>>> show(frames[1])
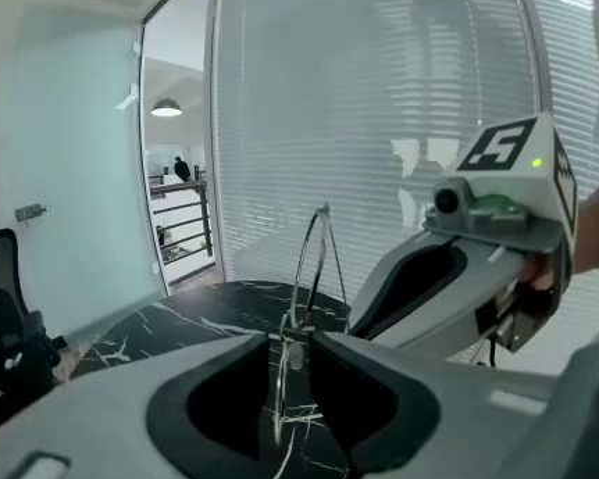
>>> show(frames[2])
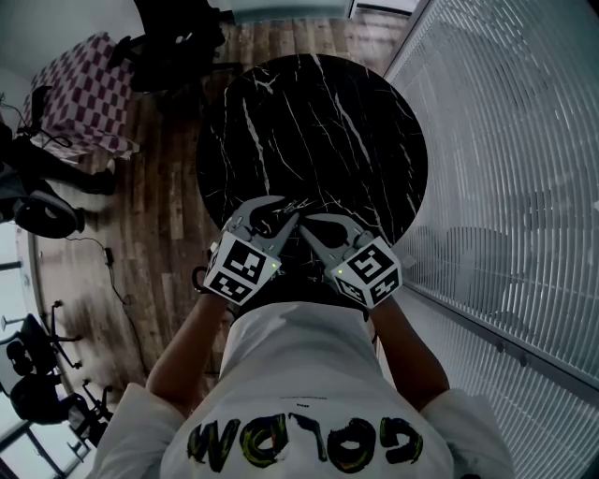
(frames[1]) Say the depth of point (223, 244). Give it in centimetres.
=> Approximately 97.3 cm
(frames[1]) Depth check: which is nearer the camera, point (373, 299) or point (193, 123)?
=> Point (373, 299)
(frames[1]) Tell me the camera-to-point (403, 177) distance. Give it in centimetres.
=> Approximately 52.7 cm
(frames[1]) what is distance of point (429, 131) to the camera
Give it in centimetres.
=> Approximately 46.1 cm
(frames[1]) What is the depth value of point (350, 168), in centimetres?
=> Approximately 59.1 cm
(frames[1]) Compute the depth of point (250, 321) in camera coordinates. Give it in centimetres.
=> Approximately 56.3 cm
